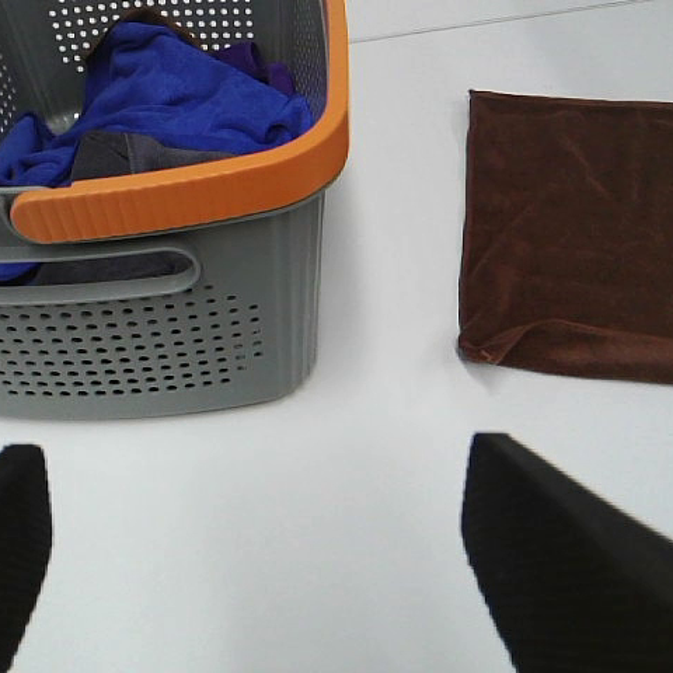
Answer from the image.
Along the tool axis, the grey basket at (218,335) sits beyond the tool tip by 23.3 centimeters.
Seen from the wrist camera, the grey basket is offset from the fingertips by 1.4 centimeters left.
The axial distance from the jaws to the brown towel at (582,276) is 34.4 centimeters.
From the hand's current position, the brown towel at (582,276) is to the right.
